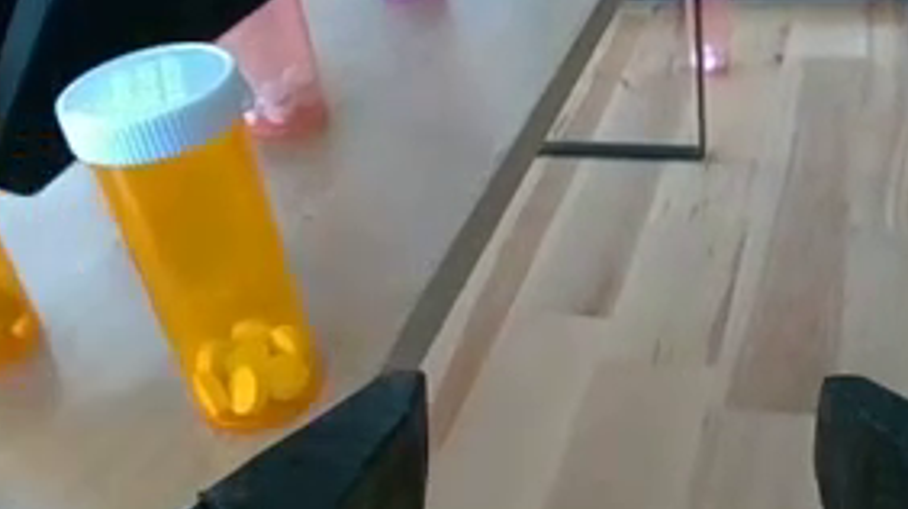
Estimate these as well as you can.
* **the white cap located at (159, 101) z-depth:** 156 mm.
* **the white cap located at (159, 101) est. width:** 27 mm.
